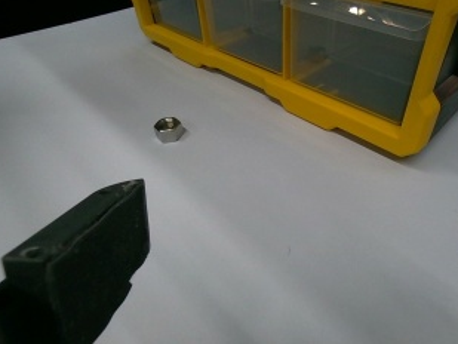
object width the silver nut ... 23 mm
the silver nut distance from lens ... 280 mm
